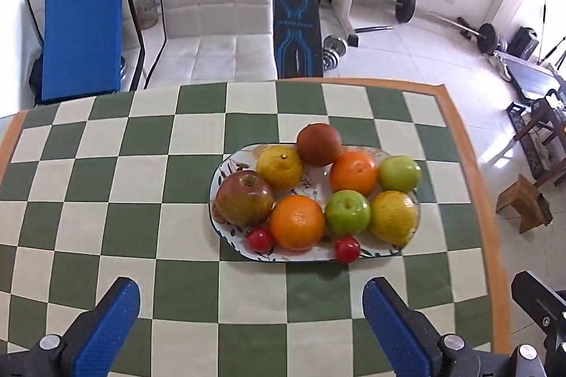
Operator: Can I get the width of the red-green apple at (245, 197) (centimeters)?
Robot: 6.3 centimeters
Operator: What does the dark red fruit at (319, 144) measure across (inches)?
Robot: 2.2 inches
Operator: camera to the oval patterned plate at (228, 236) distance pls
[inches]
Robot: 13.3 inches
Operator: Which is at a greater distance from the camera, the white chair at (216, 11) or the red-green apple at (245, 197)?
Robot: the white chair
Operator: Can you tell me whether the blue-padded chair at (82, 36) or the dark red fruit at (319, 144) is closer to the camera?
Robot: the dark red fruit
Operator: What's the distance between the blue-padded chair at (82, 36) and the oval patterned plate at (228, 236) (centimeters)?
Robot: 86.0 centimeters
